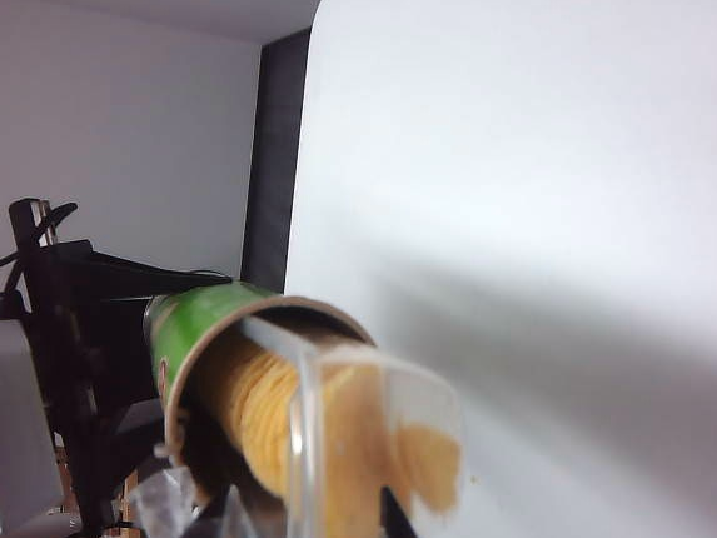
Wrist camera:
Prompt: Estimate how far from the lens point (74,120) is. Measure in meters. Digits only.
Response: 2.346

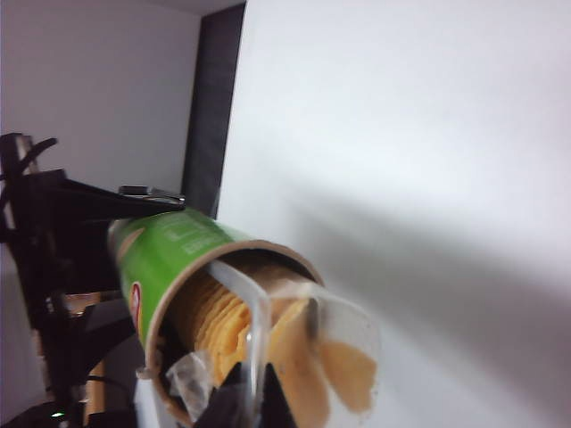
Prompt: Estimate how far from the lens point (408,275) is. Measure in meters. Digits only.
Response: 0.242

